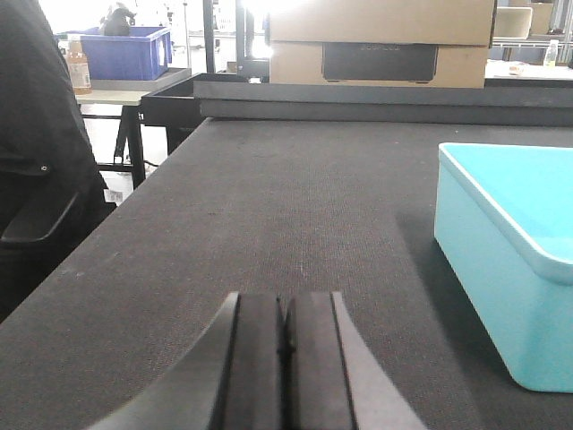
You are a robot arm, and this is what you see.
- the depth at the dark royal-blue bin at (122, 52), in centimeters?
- 150.2cm
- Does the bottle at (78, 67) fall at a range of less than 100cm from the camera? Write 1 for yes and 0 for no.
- 0
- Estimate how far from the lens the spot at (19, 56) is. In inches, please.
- 32.5in
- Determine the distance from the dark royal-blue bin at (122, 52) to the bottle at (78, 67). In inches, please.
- 6.3in
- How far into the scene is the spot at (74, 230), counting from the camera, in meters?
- 0.910m
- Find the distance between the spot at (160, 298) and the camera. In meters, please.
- 0.374m
